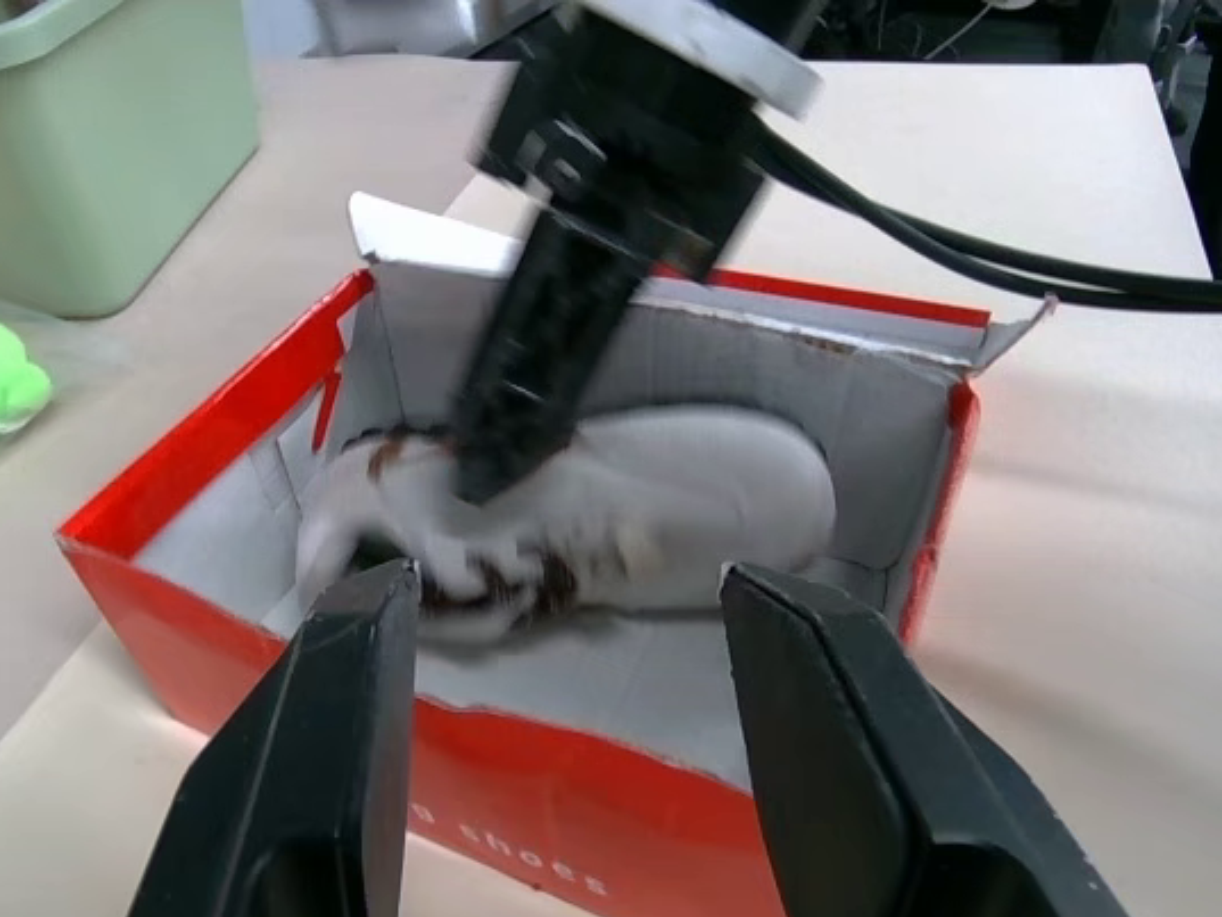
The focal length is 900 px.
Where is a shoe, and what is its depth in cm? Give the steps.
Pixel: (626, 524)
Edges: (295, 549), (833, 501)
Size in pixels = √((833 - 295)² + (549 - 501)²) = 540 px
Real size ≈ 15.6 cm
Depth = focal length × real size / size in pixels = 900 × 15.6 / 540 = 26.0 cm
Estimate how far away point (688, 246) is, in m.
0.20
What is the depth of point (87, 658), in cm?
30.0
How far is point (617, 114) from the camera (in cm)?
17.3
